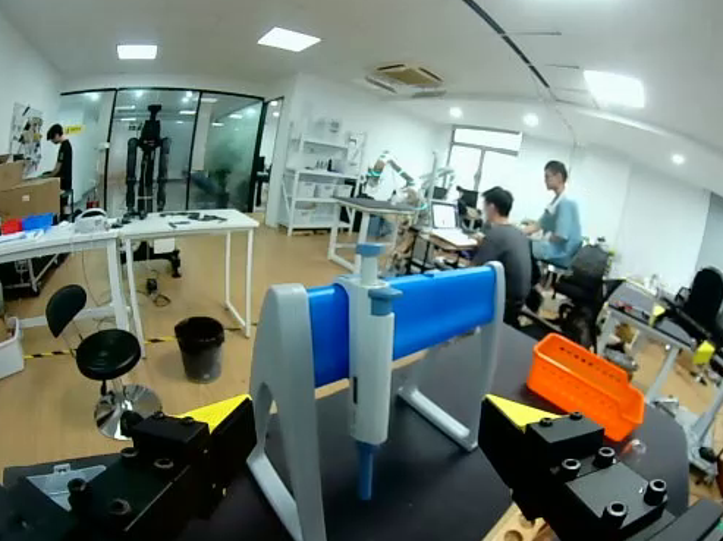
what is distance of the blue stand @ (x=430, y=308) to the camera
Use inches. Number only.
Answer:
10.9
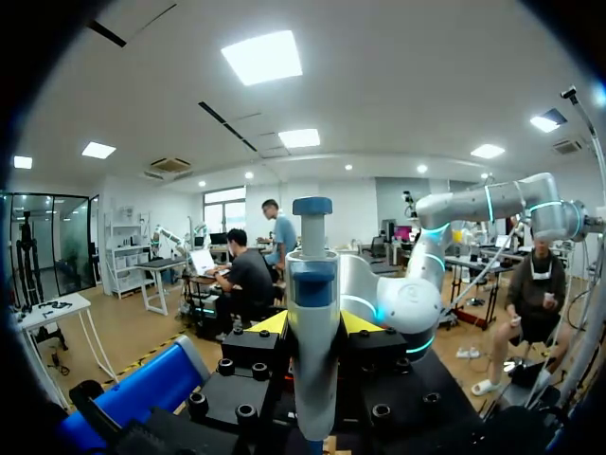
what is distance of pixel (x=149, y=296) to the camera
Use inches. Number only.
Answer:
113.7
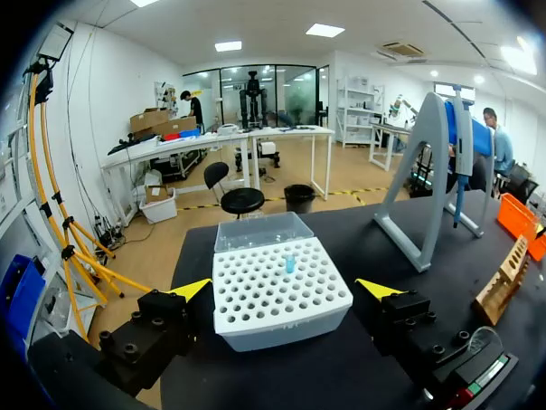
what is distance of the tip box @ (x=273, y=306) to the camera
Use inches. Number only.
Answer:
6.0
